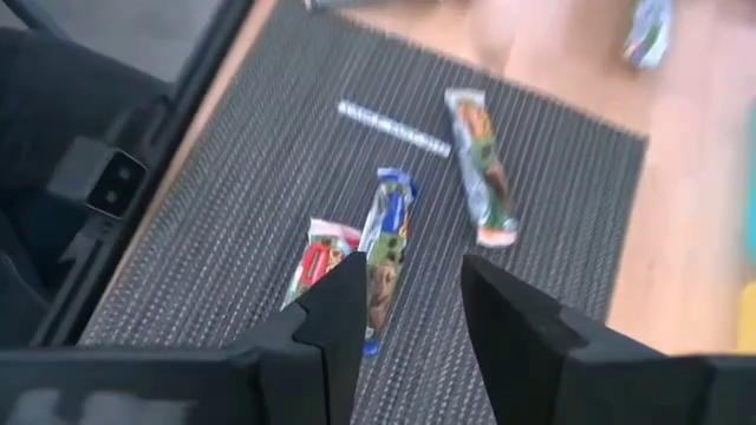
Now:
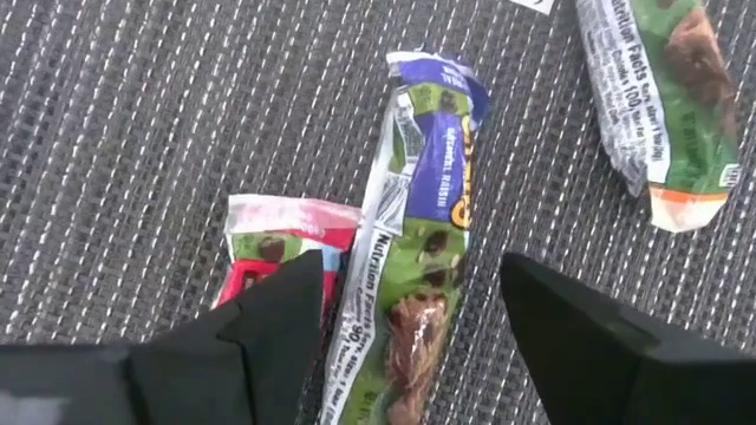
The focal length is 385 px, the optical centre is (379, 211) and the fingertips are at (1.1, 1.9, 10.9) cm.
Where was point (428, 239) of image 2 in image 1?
[389, 241]
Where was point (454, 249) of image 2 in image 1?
[399, 246]
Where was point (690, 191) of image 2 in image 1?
[493, 229]
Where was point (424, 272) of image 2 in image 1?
[387, 254]
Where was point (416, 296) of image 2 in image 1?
[383, 264]
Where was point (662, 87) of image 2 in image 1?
[486, 190]
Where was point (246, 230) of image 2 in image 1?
[316, 234]
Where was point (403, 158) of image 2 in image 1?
[381, 210]
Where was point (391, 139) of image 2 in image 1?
[377, 202]
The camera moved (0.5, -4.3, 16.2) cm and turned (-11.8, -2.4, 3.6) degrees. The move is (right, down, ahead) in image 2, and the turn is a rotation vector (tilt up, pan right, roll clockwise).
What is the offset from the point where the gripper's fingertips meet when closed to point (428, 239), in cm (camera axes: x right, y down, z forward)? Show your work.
Same point in image 1: (389, 241)
Lens distortion: small
Corrected for the turn = (389, 241) rotated by (11.8, 2.4, -3.6) degrees = (405, 160)
Shift in y = 160 − 239 = -79 px
Pixels from centre = 160 − 211 = -51 px
Depth = (focal length × move down − pixels from centre × move ahead) ÷ shift = (385 × (-4.3) − (-51) × 16.2) ÷ (-79) = (-1655.5 − (-826.2)) ÷ (-79) = -829.3 ÷ (-79) = 10.5 cm
Right of the camera = (x − centre x) × depth ÷ focal length = (428 − 379) × 10.5 ÷ 385 = 1.3 cm
Down from the camera = (y − centre y) × depth ÷ focal length = (239 − 211) × 10.5 ÷ 385 = 0.8 cm
Offset = (right, down, depth) − fingertips = (1.3, 0.8, 10.5) − (1.1, 1.9, 10.9) = (0.2, -1.1, -0.4) cm
Is that point where the fingertips would close? maybe
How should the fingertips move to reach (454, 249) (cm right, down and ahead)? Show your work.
Same point in image 1: (399, 246)
Lens distortion: small
Corrected for the turn = (399, 246) rotated by (11.8, 2.4, -3.6) degrees = (415, 165)
Shift in y = 165 − 249 = -84 px
Pixels from centre = 165 − 211 = -46 px
Depth = (focal length × move down − pixels from centre × move ahead) ÷ shift = (385 × (-4.3) − (-46) × 16.2) ÷ (-84) = (-1655.5 − (-745.2)) ÷ (-84) = -910.3 ÷ (-84) = 10.8 cm
Right of the camera = (x − centre x) × depth ÷ focal length = (454 − 379) × 10.8 ÷ 385 = 2.1 cm
Down from the camera = (y − centre y) × depth ÷ focal length = (249 − 211) × 10.8 ÷ 385 = 1.1 cm
Offset = (right, down, depth) − fingertips = (2.1, 1.1, 10.8) − (1.1, 1.9, 10.9) = (1.0, -0.8, -0.1) cm
Is that point where the fingertips would close? yes
